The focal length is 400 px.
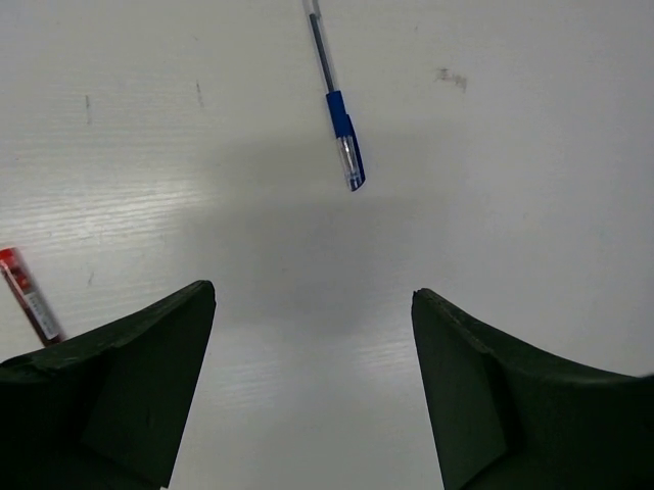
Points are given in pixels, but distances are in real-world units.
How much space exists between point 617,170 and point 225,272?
32.7cm

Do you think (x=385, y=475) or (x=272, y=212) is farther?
(x=385, y=475)

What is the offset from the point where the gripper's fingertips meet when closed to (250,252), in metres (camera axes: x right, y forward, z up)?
(-0.044, 0.117, 0.014)

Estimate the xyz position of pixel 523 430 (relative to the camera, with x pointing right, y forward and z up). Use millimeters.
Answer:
(32, 64, -29)

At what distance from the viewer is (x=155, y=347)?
0.332 feet

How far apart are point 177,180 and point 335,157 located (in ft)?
0.340

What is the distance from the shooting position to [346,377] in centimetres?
29.5

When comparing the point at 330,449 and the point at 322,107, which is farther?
the point at 330,449

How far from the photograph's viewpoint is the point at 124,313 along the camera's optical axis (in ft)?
0.827

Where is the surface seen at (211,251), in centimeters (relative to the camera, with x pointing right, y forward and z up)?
(-7.5, 26.0, -0.2)

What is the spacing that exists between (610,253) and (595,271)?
2.1cm

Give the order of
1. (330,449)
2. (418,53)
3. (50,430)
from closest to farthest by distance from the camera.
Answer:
(50,430), (418,53), (330,449)

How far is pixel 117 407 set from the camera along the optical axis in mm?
83

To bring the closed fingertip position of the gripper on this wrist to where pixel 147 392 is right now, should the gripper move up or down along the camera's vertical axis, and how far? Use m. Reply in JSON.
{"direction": "down", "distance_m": 0.018}

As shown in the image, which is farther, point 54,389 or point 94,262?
point 94,262

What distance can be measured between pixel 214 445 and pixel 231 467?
21 millimetres

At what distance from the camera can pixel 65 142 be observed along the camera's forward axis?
0.233m

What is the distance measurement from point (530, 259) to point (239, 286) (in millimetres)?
229

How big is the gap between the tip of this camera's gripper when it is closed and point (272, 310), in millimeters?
132

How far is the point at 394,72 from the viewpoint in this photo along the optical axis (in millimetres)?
275

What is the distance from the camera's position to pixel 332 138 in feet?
0.887

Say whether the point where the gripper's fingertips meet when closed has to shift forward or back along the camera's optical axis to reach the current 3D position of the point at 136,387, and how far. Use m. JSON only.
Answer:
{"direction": "back", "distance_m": 0.058}

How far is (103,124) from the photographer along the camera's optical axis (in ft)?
0.775

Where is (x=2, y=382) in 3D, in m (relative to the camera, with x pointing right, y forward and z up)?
(-0.045, 0.055, -0.018)

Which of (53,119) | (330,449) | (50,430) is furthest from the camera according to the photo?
(330,449)

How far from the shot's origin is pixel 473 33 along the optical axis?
0.937 feet

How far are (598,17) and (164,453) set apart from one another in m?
0.401
